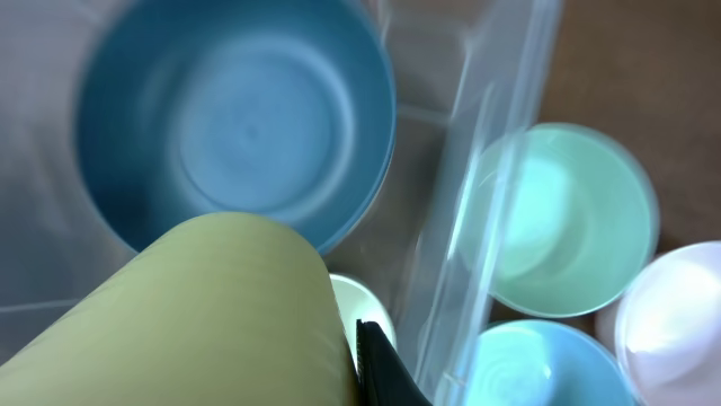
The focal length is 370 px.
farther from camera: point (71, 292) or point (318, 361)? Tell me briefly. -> Point (71, 292).
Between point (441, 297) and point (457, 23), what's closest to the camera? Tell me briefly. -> Pretty sure it's point (441, 297).
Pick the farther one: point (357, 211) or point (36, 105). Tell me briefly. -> Point (36, 105) is the more distant one.
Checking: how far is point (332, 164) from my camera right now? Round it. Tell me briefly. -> It's 25 cm away.
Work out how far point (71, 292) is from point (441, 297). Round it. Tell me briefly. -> The distance is about 30 cm.
